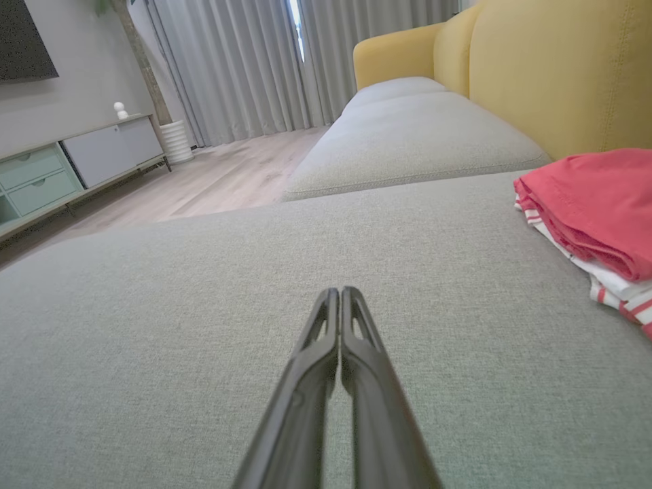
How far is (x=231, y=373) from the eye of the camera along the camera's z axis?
0.219 m

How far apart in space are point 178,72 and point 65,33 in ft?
3.958

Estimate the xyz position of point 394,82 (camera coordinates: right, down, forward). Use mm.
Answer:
(452, -1056, 2253)

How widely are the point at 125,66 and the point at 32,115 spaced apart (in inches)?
44.71

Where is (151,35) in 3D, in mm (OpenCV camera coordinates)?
(-1733, -2076, 3483)

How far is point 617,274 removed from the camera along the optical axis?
19.5 centimetres

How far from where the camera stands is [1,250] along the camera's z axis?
6.460 ft

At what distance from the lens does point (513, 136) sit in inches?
26.74

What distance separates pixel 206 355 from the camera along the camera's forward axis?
0.781ft

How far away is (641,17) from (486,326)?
54.6cm

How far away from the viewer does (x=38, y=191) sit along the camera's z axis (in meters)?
1.922

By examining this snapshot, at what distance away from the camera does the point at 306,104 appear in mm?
3607

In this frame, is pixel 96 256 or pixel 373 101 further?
pixel 373 101

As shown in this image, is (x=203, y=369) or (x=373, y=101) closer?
(x=203, y=369)

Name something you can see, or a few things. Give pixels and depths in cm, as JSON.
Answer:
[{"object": "yellow backrest", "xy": [615, 68], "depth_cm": 48.5}, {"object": "garment", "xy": [648, 223], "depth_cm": 19.9}]

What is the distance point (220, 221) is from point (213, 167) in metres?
2.553

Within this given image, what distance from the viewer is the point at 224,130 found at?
12.694ft

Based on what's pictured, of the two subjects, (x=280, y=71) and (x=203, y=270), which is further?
(x=280, y=71)
